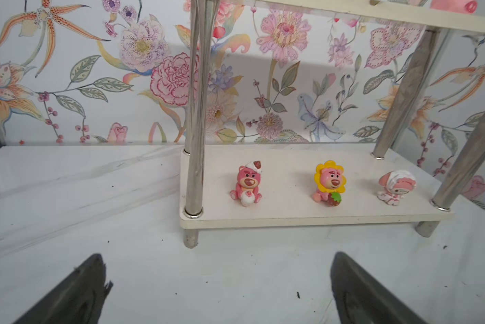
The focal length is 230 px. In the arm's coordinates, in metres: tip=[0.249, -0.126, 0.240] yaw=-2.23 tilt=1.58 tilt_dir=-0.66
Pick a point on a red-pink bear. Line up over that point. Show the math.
Red-pink bear: at (245, 185)
Where the gripper would land: below the image
Gap right in the image ≈ 0.064 m
Gap up in the image ≈ 0.227 m
Image right, in the arm's axes = (cos(yaw), sin(yaw)) = (cos(-2.23), sin(-2.23)) = (-0.612, -0.790)
Image up, in the arm's axes = (-sin(yaw), cos(yaw)) = (0.790, -0.612)
Move = gap right × image right + gap up × image up = 0.064 × (-0.612, -0.790) + 0.227 × (0.790, -0.612) = (0.140, -0.189) m
New position = tip + move = (0.249, -0.126) + (0.140, -0.189) = (0.389, -0.315) m
Distance to move = √(0.140² + (-0.189)²) = 0.235 m
Lined up before moving (within 0.02 m)? 0.235 ≥ 0.02, so no
